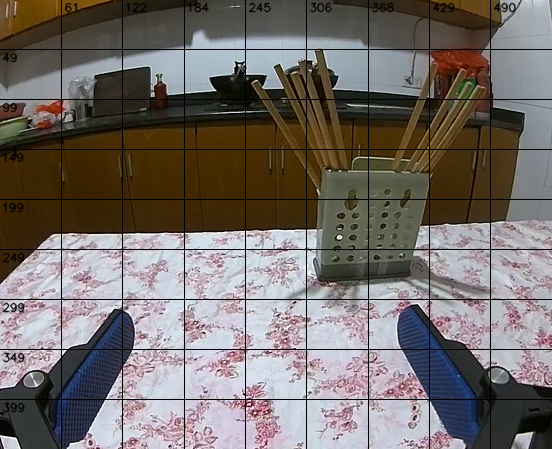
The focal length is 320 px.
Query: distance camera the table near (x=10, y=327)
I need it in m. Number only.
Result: 0.26
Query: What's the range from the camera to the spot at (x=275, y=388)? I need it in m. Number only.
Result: 0.24
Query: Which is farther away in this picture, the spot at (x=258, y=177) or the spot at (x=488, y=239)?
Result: spot at (x=258, y=177)
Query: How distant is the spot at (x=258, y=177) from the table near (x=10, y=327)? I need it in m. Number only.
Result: 1.35
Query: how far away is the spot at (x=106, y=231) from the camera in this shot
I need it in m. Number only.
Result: 1.60
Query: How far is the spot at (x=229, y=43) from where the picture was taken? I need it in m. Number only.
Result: 1.77
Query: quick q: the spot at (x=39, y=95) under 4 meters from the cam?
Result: yep
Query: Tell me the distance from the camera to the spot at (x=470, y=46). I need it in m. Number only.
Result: 1.81
